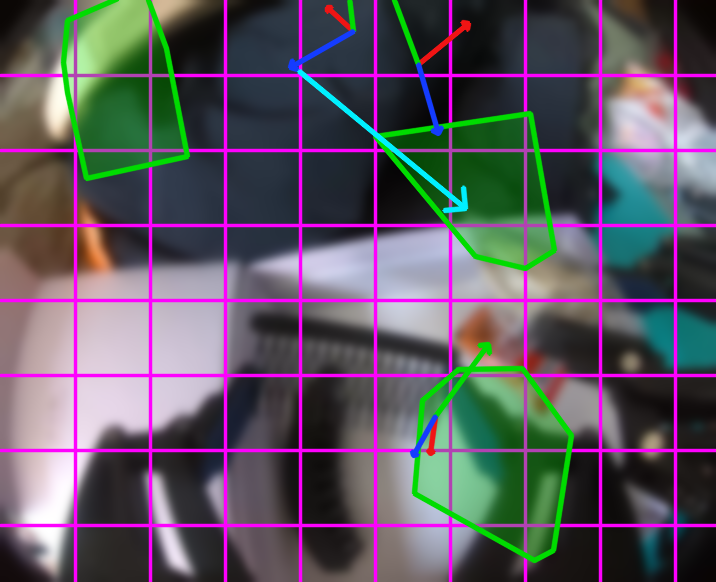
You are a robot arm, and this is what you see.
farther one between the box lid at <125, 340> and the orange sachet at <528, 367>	the orange sachet
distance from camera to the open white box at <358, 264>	15.1cm
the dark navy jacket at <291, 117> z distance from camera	8.1cm
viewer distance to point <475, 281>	18.0cm
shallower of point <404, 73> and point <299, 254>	point <404, 73>
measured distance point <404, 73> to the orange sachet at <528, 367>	16.4cm
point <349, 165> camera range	9.5cm
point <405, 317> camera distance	17.5cm
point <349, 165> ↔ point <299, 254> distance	5.9cm
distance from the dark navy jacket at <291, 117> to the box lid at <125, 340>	13.7cm
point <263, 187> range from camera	9.5cm
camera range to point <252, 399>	9.7cm
